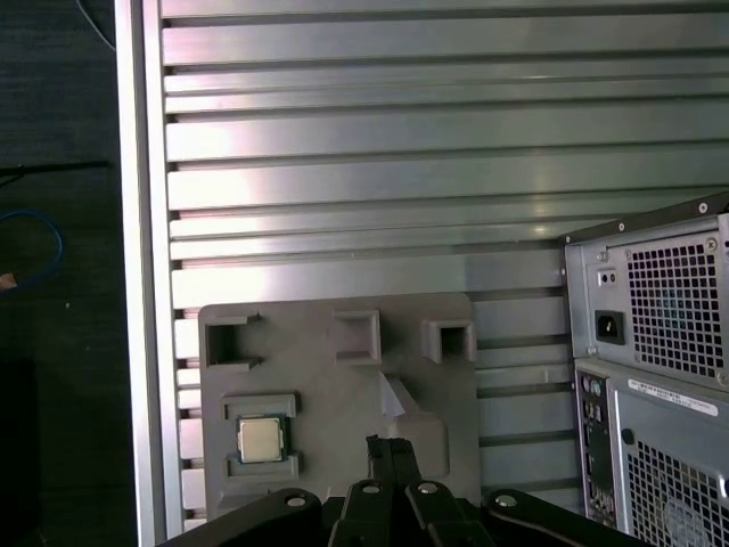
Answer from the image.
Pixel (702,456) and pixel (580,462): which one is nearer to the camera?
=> Pixel (702,456)
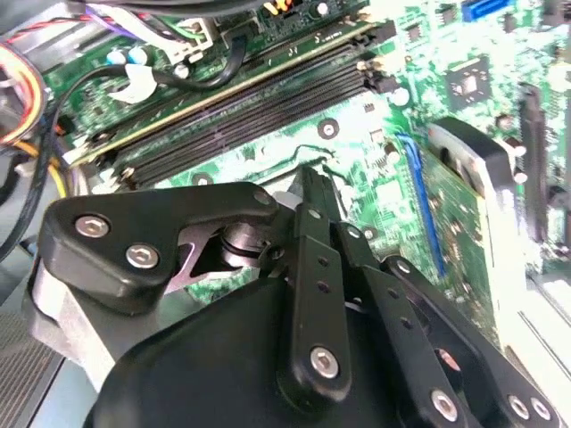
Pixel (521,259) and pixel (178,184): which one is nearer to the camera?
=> Pixel (521,259)
